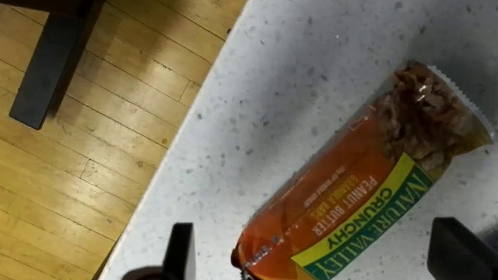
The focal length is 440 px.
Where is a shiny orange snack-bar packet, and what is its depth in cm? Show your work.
Pixel: (384, 158)
Edge pixels: (243, 277), (460, 92)
Span in pixels = √((460 − 243)² + (277 − 92)²) = 285 px
True span ≈ 11.4 cm
Depth = focal length × true span ÷ span in pixels = 440 × 11.4 ÷ 285 = 17.6 cm
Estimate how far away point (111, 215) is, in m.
1.116
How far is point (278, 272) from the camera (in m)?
0.189
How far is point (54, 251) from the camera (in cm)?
114.3
